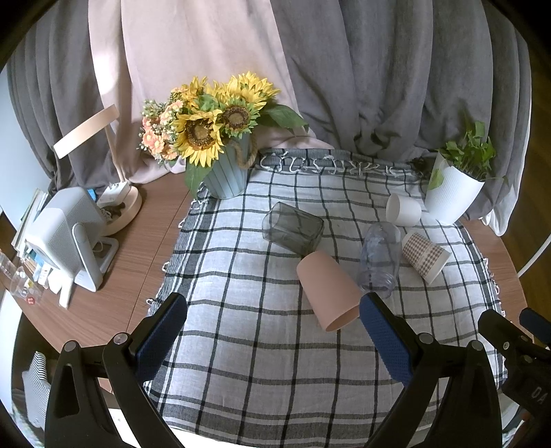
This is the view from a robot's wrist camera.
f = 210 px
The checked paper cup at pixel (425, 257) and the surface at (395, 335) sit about 31.0 cm from each other.
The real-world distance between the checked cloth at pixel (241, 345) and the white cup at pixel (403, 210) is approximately 38.2 cm.
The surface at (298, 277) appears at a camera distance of 34.5 cm.
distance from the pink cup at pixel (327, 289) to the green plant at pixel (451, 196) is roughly 37.9 cm
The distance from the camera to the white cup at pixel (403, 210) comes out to 36.6 cm.
